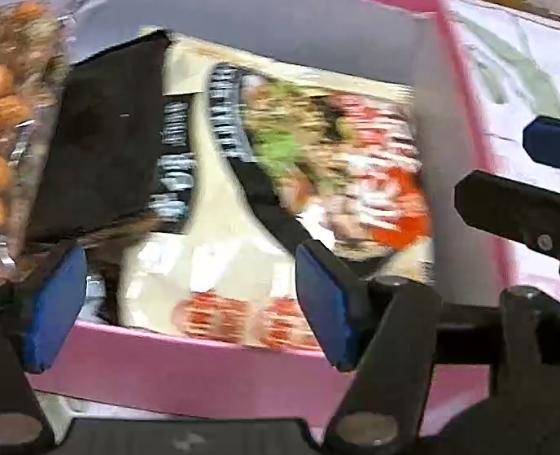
[request] Determine whether the spot at (228,59) is positioned farther from the camera than the spot at (391,328). Return a boolean.
[reply] true
[request] Point to the flat black packet.
[reply] (104,146)
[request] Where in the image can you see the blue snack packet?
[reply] I don't see a blue snack packet.
[request] Give a pixel on a pink box, and its distance along the optical axis in centimetres.
[reply] (96,374), 21.0 centimetres
[request] Depth to the spot at (19,105), please. Use a full sentence.
[reply] Measured from the camera, the spot at (19,105) is 24.2 centimetres away.
